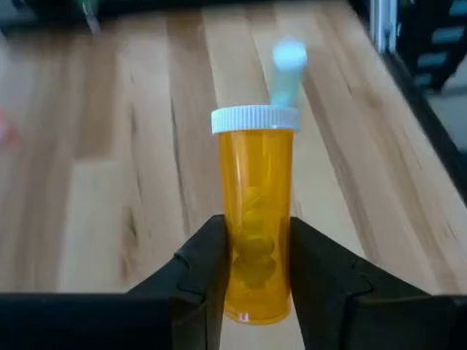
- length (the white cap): 1 inch.
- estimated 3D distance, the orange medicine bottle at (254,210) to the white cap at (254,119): 1 inch.
